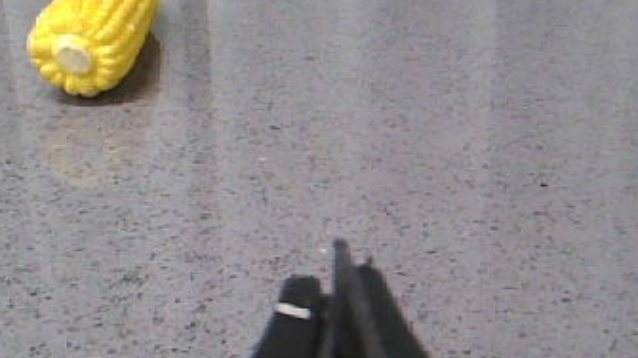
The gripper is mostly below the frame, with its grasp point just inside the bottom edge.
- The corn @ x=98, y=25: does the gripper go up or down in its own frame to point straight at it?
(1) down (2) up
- 1
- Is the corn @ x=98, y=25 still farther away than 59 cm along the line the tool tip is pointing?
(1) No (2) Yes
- 1
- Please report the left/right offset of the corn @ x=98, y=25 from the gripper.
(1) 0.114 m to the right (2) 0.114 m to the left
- 2
